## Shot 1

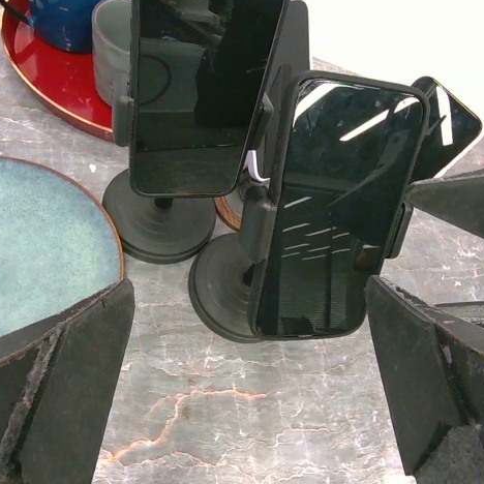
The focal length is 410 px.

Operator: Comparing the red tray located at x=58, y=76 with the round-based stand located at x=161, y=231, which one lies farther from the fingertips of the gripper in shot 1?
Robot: The red tray
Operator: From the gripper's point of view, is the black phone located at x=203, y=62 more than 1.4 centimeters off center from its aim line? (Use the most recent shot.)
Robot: Yep
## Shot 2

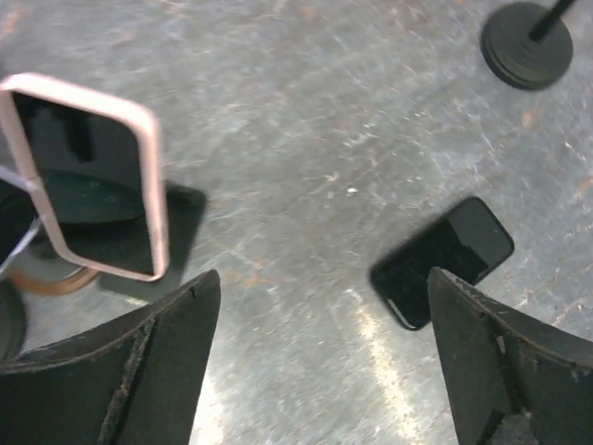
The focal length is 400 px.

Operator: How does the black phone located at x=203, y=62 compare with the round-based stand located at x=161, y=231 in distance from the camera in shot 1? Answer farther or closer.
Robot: Closer
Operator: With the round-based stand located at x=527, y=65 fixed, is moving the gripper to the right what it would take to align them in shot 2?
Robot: Yep
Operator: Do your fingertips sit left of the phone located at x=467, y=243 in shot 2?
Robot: Yep
